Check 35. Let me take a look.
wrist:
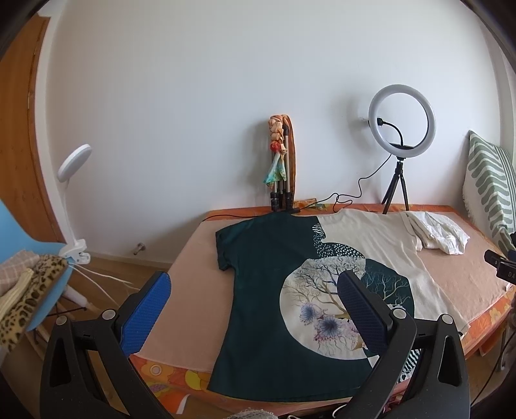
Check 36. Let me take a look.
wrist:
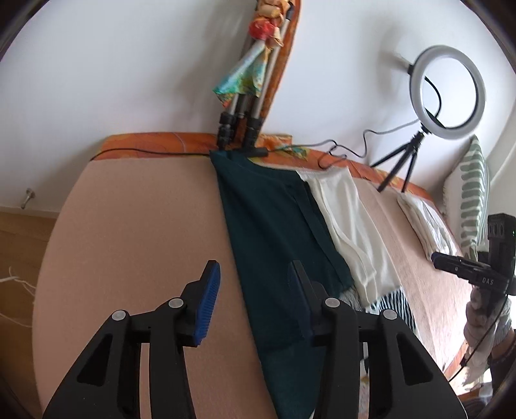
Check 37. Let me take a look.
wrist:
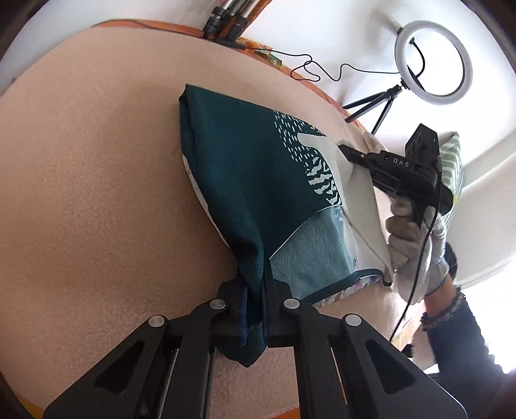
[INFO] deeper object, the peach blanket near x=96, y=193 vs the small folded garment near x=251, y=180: small folded garment
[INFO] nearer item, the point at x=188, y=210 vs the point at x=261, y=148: point at x=188, y=210
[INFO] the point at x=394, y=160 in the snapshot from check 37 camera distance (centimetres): 18.5
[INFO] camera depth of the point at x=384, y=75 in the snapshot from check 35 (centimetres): 48.1
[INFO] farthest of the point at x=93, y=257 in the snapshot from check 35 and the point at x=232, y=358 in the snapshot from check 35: point at x=93, y=257 in the snapshot from check 35
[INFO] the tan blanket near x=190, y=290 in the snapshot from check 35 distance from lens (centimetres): 41.0
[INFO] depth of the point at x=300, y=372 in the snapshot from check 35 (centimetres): 21.9
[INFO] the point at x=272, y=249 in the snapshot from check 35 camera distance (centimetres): 50.7
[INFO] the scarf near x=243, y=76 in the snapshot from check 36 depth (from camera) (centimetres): 24.8
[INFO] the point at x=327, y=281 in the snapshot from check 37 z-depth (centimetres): 14.3
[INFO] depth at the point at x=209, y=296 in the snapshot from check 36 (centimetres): 9.4
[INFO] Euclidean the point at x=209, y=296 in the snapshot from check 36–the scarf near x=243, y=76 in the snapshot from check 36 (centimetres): 29.3
